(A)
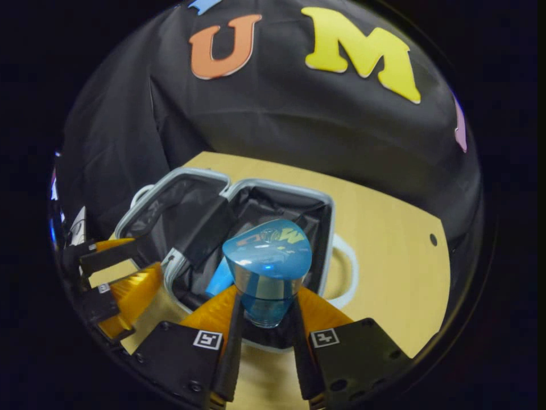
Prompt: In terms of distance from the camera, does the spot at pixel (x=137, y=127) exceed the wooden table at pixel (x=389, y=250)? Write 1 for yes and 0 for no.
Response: 1

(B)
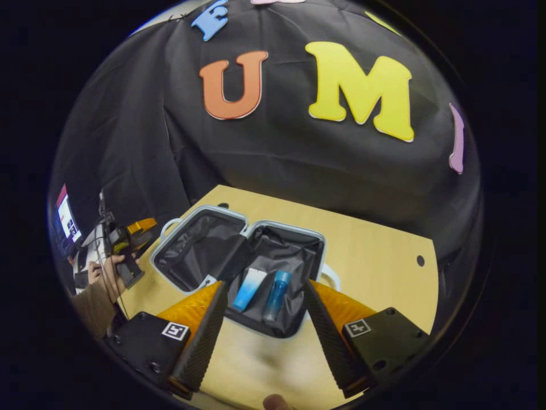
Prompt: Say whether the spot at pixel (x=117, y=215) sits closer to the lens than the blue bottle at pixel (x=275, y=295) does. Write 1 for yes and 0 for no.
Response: 0

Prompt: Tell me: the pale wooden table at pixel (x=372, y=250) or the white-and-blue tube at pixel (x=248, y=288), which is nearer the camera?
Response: The white-and-blue tube

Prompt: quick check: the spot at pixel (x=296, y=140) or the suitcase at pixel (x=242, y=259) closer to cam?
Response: The suitcase at pixel (x=242, y=259)

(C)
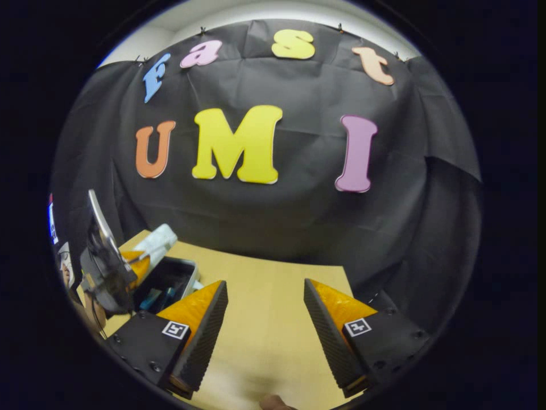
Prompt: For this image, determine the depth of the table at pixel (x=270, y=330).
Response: About 40.2 cm

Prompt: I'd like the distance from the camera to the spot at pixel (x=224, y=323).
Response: About 40.8 cm

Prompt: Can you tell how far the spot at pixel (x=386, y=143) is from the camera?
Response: About 55.6 cm

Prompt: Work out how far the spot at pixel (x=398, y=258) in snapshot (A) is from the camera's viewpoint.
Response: About 32.2 cm

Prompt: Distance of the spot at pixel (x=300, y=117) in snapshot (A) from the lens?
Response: About 48.4 cm

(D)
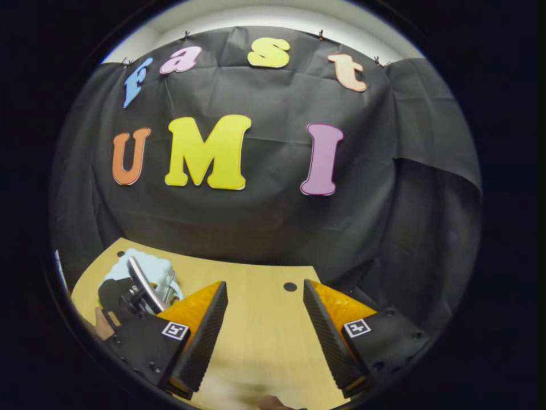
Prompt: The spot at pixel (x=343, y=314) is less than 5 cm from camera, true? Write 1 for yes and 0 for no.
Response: 0

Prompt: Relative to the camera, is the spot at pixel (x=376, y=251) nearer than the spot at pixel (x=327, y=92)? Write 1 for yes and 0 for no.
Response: 0

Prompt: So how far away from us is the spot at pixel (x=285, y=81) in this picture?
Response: About 58.5 cm

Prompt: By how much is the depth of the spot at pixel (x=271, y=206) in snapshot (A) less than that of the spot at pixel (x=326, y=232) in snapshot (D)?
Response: 36.8 cm

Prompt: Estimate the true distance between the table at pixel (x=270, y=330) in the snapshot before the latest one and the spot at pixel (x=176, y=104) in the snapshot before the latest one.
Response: About 106.2 cm

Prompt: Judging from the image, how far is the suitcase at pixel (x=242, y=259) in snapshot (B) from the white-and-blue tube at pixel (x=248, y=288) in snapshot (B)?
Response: About 9.7 cm

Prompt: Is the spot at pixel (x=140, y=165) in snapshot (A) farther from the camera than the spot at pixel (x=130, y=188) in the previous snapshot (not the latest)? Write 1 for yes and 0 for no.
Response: 0

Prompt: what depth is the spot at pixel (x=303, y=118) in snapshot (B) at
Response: About 52.6 cm

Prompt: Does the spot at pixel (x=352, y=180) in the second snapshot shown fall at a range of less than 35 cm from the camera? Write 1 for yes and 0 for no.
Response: 0

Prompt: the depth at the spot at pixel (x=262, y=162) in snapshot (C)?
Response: About 62.6 cm

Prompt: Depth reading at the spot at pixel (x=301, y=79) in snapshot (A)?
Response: About 38.5 cm

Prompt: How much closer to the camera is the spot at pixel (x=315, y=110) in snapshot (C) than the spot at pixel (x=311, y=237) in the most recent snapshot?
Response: 21.9 cm

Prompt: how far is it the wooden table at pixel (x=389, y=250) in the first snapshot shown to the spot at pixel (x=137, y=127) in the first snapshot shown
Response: About 105.8 cm

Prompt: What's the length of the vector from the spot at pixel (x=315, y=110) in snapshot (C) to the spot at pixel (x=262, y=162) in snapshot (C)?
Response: About 29.7 cm

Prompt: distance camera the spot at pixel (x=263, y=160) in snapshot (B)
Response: About 70.8 cm

